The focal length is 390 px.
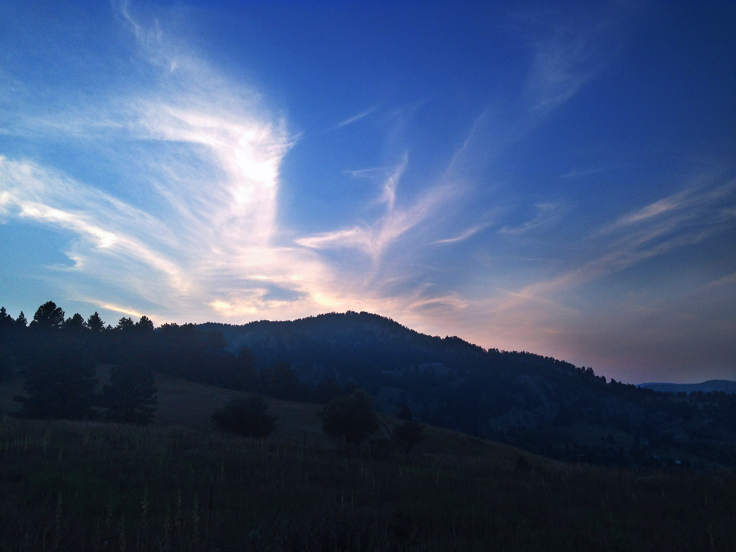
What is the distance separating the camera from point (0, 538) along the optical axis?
202 inches

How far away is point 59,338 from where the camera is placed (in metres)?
50.8

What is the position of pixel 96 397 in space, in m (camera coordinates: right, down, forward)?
(-30.55, 13.69, 43.91)

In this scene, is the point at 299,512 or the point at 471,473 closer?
the point at 299,512

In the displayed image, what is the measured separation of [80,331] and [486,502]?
8109 centimetres

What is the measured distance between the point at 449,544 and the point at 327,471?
613 cm

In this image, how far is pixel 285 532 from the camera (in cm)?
581

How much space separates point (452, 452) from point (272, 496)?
47.1 metres

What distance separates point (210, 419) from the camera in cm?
4597

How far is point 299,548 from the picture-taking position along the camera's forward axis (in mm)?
5266

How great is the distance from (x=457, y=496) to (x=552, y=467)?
9.27 meters

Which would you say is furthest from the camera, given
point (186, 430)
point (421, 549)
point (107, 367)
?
point (107, 367)

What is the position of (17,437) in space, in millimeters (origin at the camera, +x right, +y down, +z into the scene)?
(-11706, 5407, 13039)

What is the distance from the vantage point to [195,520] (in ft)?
19.0

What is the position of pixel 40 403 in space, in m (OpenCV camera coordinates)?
(-31.45, 12.21, 37.47)

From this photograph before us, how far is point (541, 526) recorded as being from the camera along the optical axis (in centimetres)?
700

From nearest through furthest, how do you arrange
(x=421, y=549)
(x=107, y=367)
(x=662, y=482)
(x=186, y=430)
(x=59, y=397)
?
(x=421, y=549) → (x=662, y=482) → (x=186, y=430) → (x=59, y=397) → (x=107, y=367)

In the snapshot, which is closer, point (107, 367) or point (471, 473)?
point (471, 473)

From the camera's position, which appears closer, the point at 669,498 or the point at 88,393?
the point at 669,498

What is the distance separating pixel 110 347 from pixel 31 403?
45264mm

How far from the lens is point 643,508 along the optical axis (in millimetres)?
8758

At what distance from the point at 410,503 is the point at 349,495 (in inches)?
56.6

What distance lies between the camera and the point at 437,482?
1027cm
